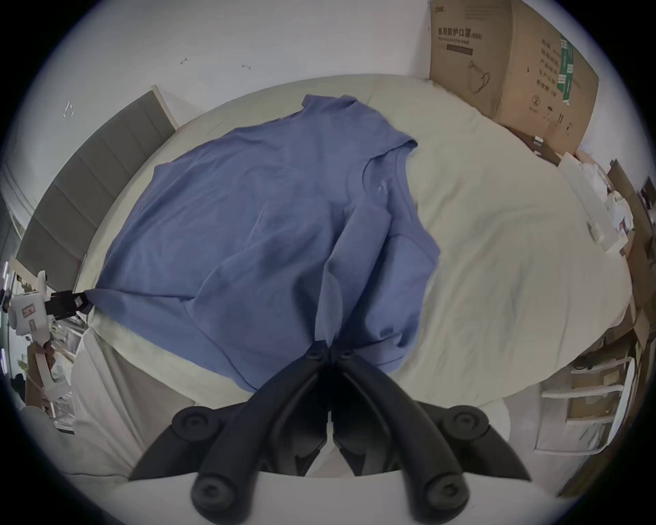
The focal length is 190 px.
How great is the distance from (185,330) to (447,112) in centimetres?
66.6

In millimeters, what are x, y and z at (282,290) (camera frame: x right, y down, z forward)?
(-41, 25, 171)

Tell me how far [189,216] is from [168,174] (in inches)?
9.44

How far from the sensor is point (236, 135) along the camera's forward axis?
1.093 feet

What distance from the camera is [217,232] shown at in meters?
0.22

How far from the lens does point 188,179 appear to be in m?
0.29

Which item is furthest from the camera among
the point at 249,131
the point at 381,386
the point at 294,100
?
the point at 294,100

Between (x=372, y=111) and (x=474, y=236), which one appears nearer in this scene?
(x=474, y=236)

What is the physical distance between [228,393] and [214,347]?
0.157 feet

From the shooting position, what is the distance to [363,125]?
29.7 centimetres

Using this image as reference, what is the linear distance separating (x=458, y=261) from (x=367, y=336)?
0.371 ft

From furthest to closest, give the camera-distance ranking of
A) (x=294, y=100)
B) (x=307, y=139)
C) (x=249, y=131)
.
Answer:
(x=294, y=100) > (x=249, y=131) > (x=307, y=139)

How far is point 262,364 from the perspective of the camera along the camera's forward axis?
15.2 centimetres

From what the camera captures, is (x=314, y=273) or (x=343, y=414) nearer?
(x=343, y=414)

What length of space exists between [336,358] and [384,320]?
68 mm

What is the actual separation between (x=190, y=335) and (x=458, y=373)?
10.21 inches

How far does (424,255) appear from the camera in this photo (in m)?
0.16

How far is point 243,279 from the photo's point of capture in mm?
182

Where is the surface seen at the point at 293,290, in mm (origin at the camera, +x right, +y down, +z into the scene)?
(-30, 25, 169)

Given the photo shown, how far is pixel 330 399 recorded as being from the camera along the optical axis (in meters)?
0.09

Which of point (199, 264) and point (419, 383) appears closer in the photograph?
point (419, 383)

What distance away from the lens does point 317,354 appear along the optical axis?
0.299ft

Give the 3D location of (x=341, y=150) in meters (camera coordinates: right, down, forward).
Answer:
(0.021, -0.170, 0.262)
